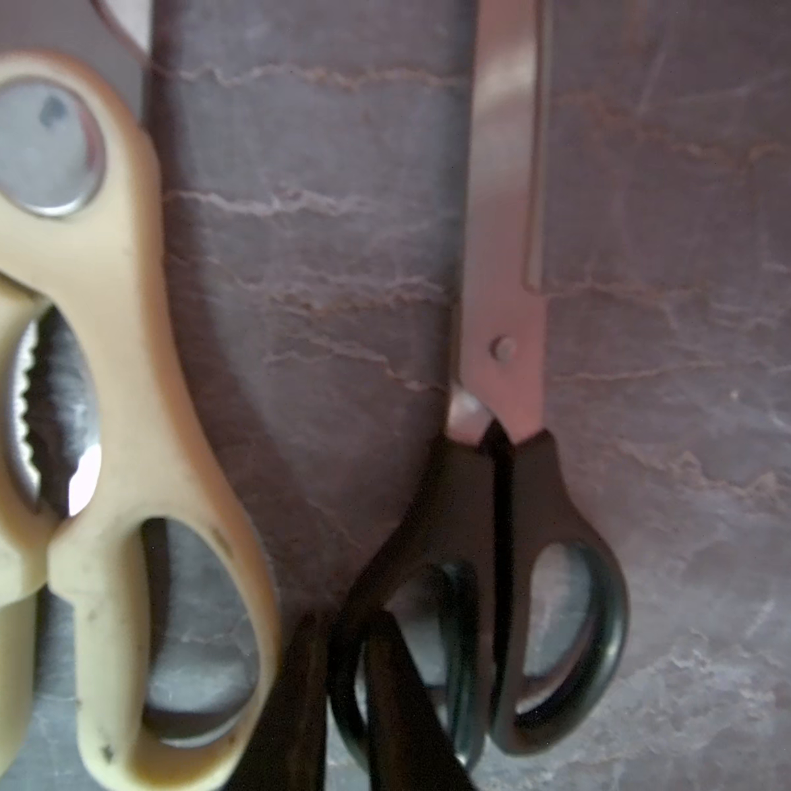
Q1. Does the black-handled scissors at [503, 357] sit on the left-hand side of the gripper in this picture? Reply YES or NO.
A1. NO

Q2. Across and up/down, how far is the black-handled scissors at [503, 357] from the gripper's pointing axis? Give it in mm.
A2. right: 29 millimetres and up: 57 millimetres

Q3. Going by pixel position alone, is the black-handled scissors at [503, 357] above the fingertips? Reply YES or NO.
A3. YES

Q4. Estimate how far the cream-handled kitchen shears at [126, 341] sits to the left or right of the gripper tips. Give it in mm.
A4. left: 33 millimetres

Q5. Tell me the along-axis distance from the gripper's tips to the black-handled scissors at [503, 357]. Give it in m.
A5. ~0.013 metres

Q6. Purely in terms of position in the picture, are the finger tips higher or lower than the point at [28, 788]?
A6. higher

